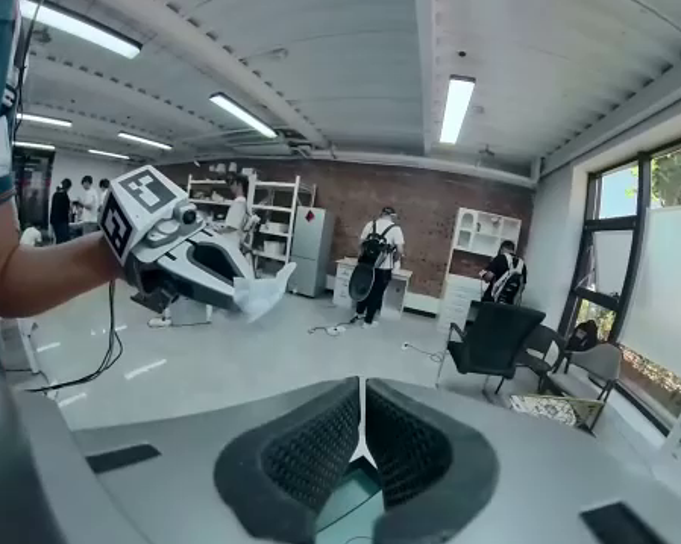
What distance separates the spot at <219, 143> from the camera? Answer: Approximately 4.8 meters.
Checking: how far is the spot at <158, 218> from my camera right now? Answer: Approximately 0.2 meters.
I want to know how far the spot at <467, 188> is from the spot at <219, 143>. Answer: Approximately 5.8 meters.
How far is the spot at <352, 117> from where the picture was taken? Answer: Approximately 3.3 meters.
quick check: the spot at <467, 188> or the spot at <534, 253> closer to cam? Answer: The spot at <534, 253>.
Is the spot at <278, 322> out past 2 meters from the camera? (Y/N) Answer: Y.
Tell me the distance between the spot at <158, 218> and the spot at <278, 322>. Answer: Approximately 3.2 meters.
